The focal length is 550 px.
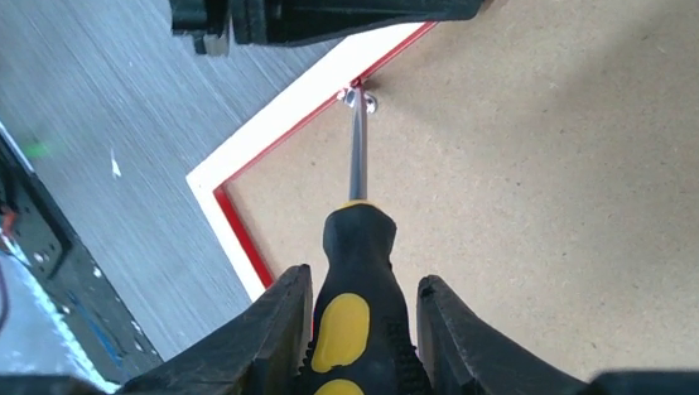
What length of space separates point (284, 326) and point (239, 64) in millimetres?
222

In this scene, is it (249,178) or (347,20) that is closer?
(347,20)

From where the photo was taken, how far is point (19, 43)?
424 mm

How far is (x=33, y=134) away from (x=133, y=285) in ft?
0.489

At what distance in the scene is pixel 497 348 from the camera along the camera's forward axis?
0.087 m

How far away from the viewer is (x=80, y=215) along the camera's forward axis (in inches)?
17.69

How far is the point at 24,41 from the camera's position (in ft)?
1.373

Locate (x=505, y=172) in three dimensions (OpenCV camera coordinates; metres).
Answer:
(0.063, -0.010, 0.216)

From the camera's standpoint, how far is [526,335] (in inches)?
9.10

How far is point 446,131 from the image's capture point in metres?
0.227

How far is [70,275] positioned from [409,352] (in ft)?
1.557

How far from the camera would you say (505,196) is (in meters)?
0.219

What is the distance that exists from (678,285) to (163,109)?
0.296 metres

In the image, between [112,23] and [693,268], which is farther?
[112,23]

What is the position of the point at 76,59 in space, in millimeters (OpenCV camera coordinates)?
(-187, -94, 387)

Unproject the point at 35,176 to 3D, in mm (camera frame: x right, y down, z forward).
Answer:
(-265, -18, 474)

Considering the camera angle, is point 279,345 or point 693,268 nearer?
point 279,345

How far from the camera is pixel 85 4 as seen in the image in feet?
1.189

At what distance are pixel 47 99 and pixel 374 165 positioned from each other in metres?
0.300

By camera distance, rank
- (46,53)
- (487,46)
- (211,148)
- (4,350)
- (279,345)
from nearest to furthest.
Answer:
(279,345) → (487,46) → (211,148) → (46,53) → (4,350)

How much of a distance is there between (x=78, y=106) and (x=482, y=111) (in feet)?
1.022

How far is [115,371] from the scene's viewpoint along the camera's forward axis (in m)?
0.490

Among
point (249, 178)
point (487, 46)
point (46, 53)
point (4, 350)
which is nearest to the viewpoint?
point (487, 46)
